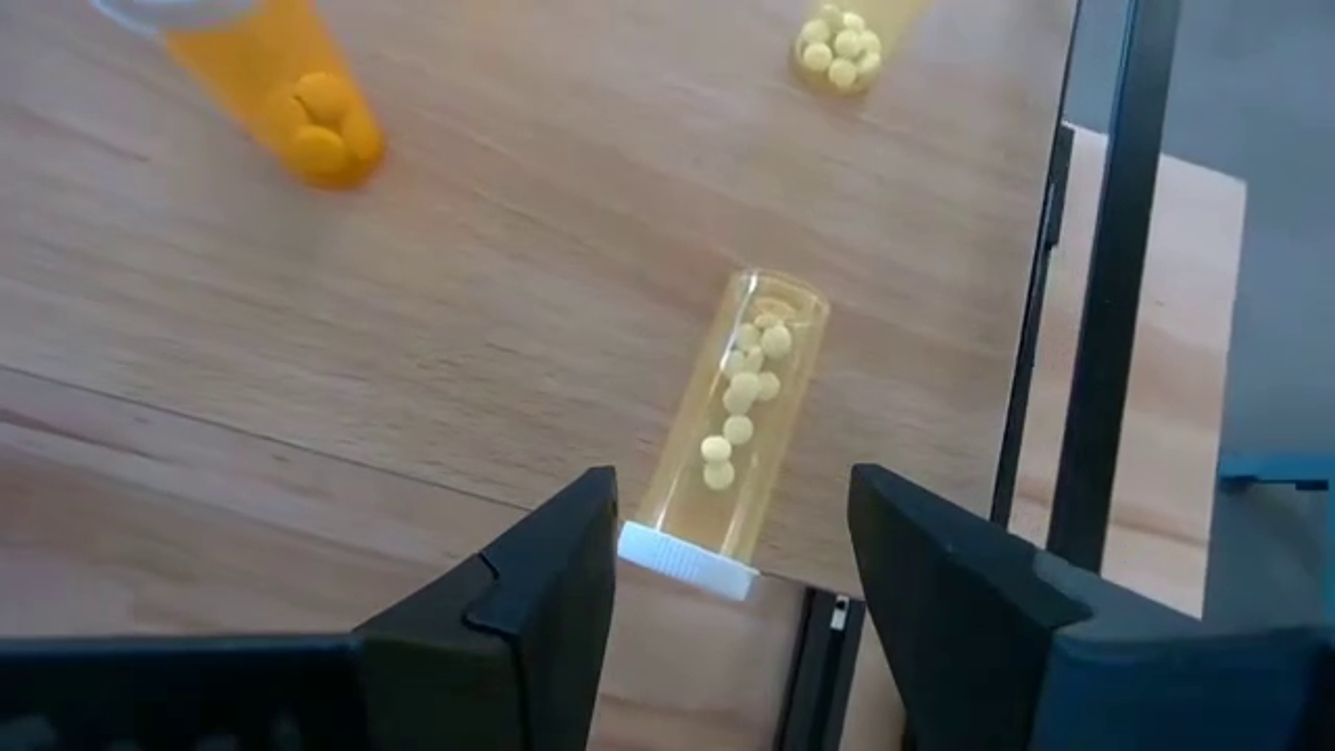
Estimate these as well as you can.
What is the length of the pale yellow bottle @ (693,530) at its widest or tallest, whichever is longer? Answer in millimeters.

72 millimeters

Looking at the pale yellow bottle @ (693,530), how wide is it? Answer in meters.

0.025 meters

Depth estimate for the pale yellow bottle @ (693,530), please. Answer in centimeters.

14.3 centimeters

